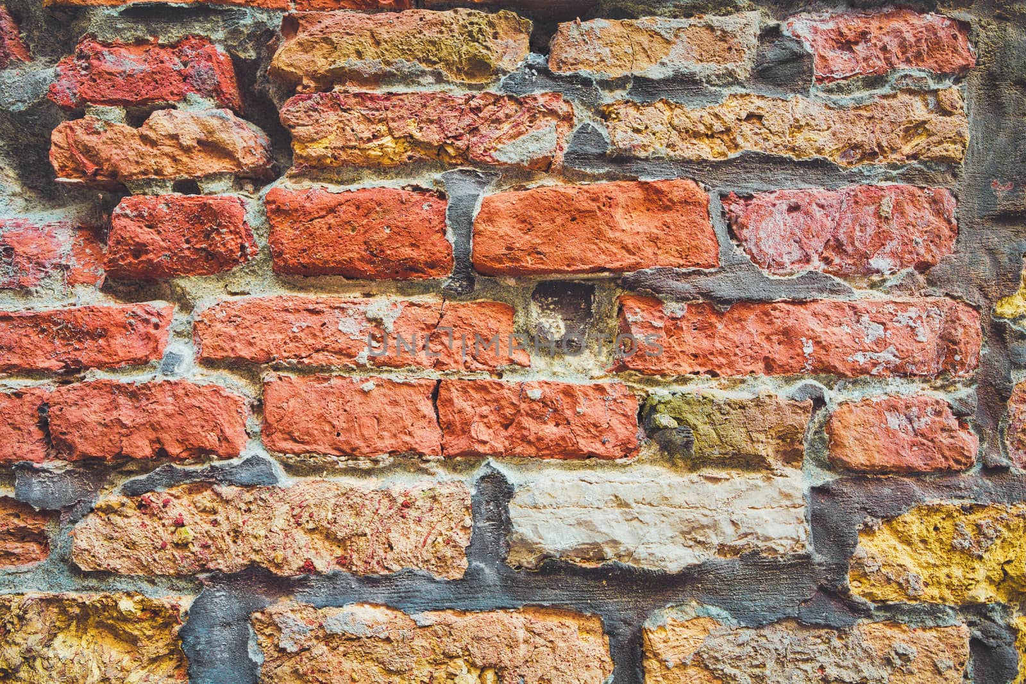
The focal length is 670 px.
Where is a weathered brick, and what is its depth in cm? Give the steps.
Position in the image: (281, 529)
Opposite edges: (75, 535), (469, 526)
Size in the image = √((469 - 75)² + (535 - 526)²) = 394 px
Real size ≈ 25.0 cm
Depth = focal length × real size / size in the image = 670 × 25.0 / 394 = 42.5 cm
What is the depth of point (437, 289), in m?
0.443
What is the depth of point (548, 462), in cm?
43.3
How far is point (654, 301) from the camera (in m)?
0.437
